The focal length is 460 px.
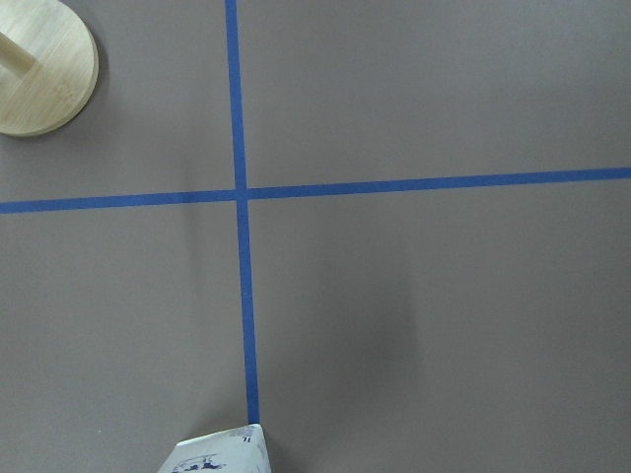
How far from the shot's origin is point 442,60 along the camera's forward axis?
406 millimetres

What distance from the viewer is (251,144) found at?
40.1cm

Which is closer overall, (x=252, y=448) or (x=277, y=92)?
(x=252, y=448)

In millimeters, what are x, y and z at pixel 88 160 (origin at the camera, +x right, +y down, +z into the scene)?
(-198, -69, 398)

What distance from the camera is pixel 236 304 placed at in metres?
0.393

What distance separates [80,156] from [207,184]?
4.46 inches

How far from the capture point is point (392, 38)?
0.407 metres

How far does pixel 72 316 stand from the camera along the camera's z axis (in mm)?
391

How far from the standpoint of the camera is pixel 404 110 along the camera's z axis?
15.89 inches

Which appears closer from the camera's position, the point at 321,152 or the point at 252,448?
the point at 252,448

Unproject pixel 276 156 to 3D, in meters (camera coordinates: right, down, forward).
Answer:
(-0.034, -0.073, 0.400)

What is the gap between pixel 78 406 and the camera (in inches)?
15.26

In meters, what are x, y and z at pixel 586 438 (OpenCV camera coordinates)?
(0.231, 0.171, 0.391)

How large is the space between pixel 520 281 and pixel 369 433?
18.4cm

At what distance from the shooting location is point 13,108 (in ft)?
1.266

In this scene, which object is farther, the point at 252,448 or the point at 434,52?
the point at 434,52

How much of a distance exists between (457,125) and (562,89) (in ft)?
0.327

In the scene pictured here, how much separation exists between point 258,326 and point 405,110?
0.228 metres

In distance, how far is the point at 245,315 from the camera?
393mm

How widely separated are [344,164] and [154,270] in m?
0.188

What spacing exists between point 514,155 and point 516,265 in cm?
9.7
